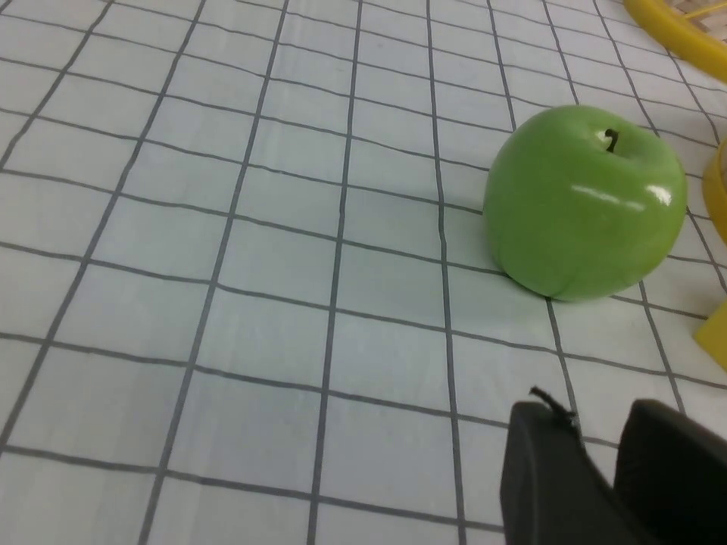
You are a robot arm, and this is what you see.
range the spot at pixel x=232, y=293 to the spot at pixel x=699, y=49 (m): 0.43
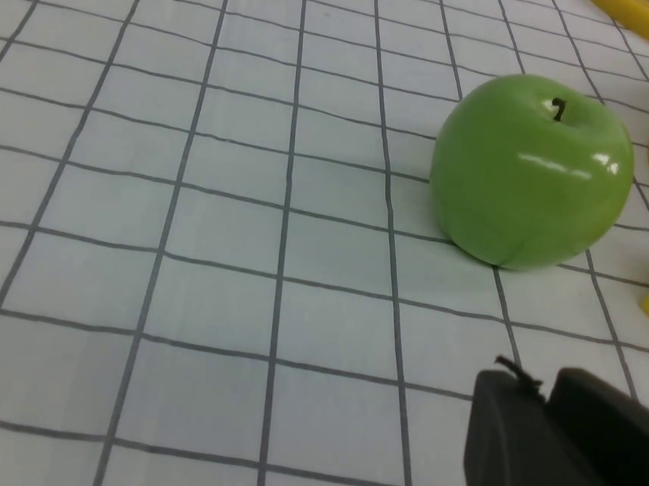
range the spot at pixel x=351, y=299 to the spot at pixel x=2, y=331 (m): 0.13
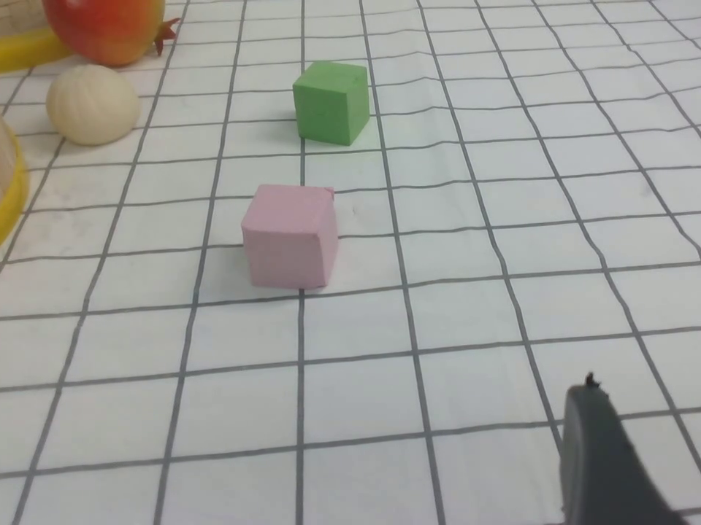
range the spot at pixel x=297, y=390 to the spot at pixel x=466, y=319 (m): 0.08
